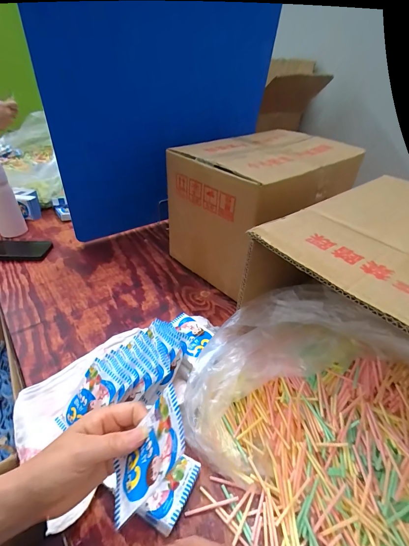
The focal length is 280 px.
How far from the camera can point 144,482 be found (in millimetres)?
234

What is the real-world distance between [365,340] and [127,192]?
2.194ft

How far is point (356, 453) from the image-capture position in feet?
1.110

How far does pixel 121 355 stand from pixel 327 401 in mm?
300

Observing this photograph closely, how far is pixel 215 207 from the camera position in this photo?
1.726 ft

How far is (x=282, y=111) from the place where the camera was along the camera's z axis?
1046mm

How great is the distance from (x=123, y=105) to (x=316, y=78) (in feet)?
2.874

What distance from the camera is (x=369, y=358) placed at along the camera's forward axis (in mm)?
416

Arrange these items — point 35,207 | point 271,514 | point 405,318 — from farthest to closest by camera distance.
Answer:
1. point 35,207
2. point 271,514
3. point 405,318

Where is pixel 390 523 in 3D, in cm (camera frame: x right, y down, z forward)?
(19.6, 26.4, 29.4)

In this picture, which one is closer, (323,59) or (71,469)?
(71,469)

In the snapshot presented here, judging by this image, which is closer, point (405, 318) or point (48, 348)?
point (405, 318)

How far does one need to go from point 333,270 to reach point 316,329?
0.164 m

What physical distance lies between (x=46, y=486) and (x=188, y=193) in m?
0.492

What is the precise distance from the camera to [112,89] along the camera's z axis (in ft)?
1.035

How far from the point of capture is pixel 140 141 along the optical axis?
0.540m

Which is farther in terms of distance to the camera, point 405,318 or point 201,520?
point 201,520

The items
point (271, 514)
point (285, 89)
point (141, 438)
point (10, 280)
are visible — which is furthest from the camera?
point (285, 89)

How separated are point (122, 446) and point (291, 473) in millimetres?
221

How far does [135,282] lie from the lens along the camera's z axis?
64.8cm

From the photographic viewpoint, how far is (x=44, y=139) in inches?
46.70

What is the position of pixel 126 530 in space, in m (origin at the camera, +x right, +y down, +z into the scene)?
(-0.087, 0.286, 0.310)

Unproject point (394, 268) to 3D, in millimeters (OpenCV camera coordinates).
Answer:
(203, -5, 298)
